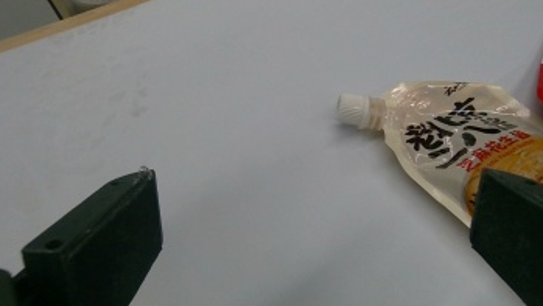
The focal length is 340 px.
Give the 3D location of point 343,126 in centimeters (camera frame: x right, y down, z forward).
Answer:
(4.6, -1.7, 21.5)

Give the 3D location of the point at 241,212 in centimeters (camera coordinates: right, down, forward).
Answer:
(-1.6, 3.2, 18.2)

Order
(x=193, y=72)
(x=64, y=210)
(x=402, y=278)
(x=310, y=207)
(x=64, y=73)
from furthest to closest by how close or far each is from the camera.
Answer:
(x=64, y=73)
(x=193, y=72)
(x=64, y=210)
(x=310, y=207)
(x=402, y=278)

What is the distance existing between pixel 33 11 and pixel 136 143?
4.115 ft

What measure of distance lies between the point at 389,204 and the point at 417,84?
9.1 cm

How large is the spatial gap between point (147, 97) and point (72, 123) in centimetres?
5.7

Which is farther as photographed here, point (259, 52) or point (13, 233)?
point (259, 52)

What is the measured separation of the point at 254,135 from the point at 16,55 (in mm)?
279

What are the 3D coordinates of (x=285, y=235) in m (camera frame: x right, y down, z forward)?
(0.007, 0.042, 0.169)

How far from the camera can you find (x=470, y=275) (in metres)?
0.144

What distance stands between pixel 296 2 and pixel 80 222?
12.53 inches

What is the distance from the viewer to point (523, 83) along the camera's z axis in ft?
0.718

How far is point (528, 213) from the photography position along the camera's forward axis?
0.073m

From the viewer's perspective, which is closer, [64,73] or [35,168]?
[35,168]

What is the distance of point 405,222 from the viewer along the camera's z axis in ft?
0.540

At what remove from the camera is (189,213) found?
0.186 metres

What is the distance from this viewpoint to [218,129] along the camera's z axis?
0.747ft

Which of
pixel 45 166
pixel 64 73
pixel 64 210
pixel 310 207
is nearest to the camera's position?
pixel 310 207

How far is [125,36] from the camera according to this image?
13.07 inches

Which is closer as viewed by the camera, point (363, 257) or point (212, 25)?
point (363, 257)

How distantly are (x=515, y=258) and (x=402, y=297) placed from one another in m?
0.075

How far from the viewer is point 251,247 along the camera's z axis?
0.167 meters

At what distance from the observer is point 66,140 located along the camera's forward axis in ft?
0.789
